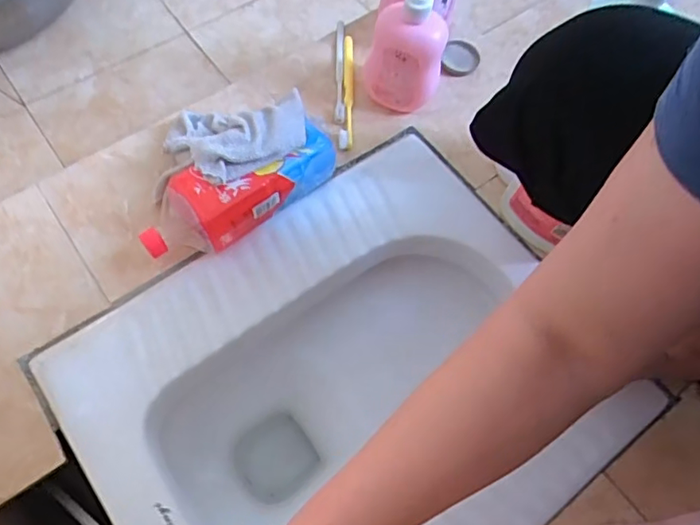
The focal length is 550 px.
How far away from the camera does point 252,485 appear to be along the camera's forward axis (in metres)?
0.657

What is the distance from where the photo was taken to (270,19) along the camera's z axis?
1015mm

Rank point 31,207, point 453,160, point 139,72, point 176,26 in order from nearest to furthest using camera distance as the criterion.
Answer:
point 31,207, point 453,160, point 139,72, point 176,26

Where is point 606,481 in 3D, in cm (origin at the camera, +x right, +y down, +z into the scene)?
(24.7, 21.2, 55.6)

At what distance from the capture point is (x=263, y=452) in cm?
66.8

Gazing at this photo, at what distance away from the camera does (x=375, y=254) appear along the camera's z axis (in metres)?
0.641

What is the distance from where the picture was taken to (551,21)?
1140 millimetres

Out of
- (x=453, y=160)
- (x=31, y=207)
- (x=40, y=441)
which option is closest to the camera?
(x=40, y=441)

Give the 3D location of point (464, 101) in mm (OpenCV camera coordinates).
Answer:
(148, -208, 729)

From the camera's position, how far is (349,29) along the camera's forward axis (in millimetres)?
778

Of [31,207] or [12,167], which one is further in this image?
[12,167]

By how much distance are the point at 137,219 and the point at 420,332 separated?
0.362 metres

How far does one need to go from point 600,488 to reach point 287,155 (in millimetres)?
451

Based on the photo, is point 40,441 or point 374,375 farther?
point 374,375

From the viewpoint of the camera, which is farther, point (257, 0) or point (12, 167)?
point (257, 0)

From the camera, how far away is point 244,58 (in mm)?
972

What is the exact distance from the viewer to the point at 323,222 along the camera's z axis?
638 millimetres

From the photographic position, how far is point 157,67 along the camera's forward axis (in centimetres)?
96.3

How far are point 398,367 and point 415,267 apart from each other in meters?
0.129

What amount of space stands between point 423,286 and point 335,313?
4.34 inches

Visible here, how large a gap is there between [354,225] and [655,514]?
0.413 metres

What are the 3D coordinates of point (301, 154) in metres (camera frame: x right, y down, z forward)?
(-0.052, -0.115, 0.586)

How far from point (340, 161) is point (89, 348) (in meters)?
0.355
